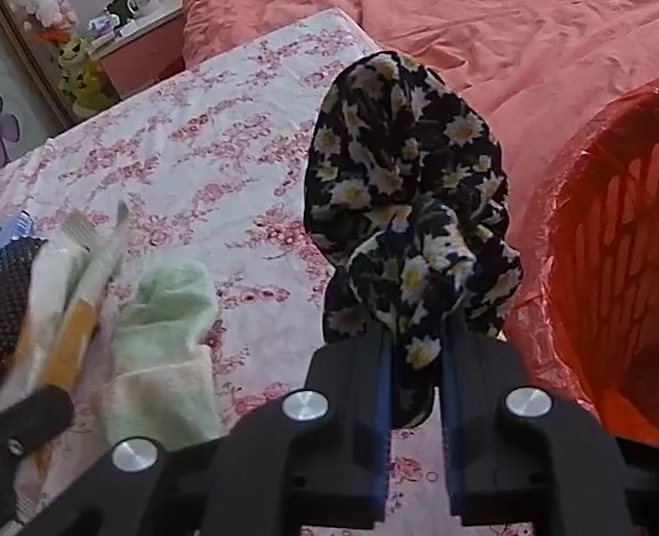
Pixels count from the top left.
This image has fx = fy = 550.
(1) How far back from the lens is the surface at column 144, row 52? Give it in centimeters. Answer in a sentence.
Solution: The range from the camera to the surface at column 144, row 52 is 190.2 cm.
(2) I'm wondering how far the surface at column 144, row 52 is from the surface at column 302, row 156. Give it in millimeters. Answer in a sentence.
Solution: Taking depth into account, the surface at column 302, row 156 and the surface at column 144, row 52 are 1876 mm apart.
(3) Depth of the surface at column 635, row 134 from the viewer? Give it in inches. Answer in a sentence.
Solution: Relative to the camera, the surface at column 635, row 134 sits at a depth of 10.1 in.
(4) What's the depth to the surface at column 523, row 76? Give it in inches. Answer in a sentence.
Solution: The surface at column 523, row 76 has a depth from the camera of 28.6 in.
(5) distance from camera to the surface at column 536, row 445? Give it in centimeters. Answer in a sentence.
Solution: Seen from the camera, the surface at column 536, row 445 lies at a depth of 7.2 cm.
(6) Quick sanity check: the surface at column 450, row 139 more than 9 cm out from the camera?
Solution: Yep
